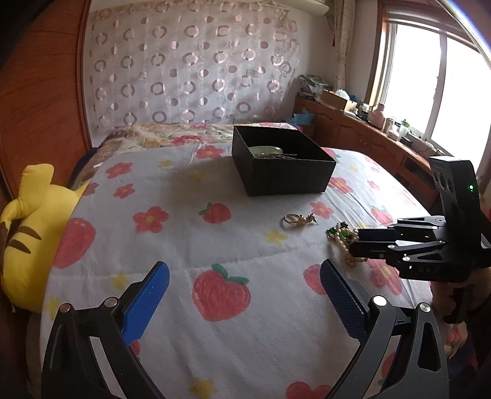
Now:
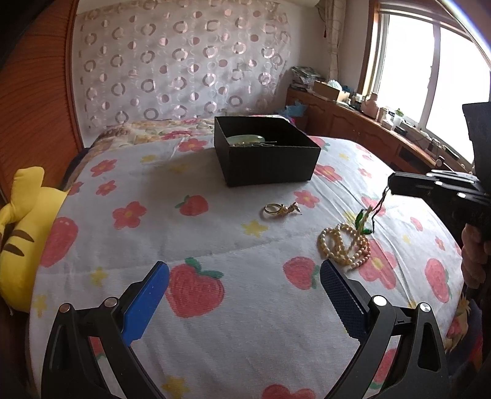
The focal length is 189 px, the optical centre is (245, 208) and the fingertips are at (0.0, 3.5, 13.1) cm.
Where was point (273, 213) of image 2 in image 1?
[293, 223]
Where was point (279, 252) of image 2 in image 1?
[298, 260]
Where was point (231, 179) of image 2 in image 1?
[251, 188]
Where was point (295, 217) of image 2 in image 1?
[311, 227]
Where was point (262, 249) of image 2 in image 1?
[283, 257]
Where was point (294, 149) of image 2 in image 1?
[312, 163]
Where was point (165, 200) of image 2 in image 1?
[187, 206]
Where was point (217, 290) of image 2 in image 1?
[243, 295]
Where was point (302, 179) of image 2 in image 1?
[317, 190]
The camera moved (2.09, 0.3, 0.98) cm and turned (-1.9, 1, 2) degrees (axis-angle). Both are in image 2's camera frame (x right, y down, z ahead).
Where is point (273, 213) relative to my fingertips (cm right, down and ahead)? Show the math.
In image 1: (293, 223)
Lens distortion: small
Without the rotation = (293, 223) rotated by (1.9, -1, -2) degrees = (290, 215)
Parallax in x = 290 - 273 = 17 px
Pixels from centre = 290 - 245 = 45 px
Depth = (focal length * move right - pixels from centre * move ahead) / parallax = (189 * 2.09 - 45 * 0.98) / 17 = (395.01 - 44.1) / 17 = 350.91 / 17 = 20.6 cm
Right of the camera = (x - centre x) * depth / focal length = (273 - 245) * 20.6 / 189 = 3.1 cm
Down from the camera = (y - centre y) * depth / focal length = (213 - 208) * 20.6 / 189 = 0.5 cm
From the fingertips = (right, down, depth) - fingertips = (3.1, 0.5, 20.6) - (0.0, 3.5, 13.1) = (3.1, -3.0, 7.5) cm
Between the fingers? no
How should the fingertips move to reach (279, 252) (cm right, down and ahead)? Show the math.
In image 1: (298, 260)
Lens distortion: too large to triangulate
Depth: about 17.4 cm
Right of the camera = (x - centre x) * depth / focal length = (279 - 245) * 17.4 / 189 = 3.1 cm
Down from the camera = (y - centre y) * depth / focal length = (252 - 208) * 17.4 / 189 = 4.1 cm
From the fingertips = (right, down, depth) - fingertips = (3.1, 4.1, 17.4) - (0.0, 3.5, 13.1) = (3.1, 0.6, 4.3) cm
Between the fingers? no
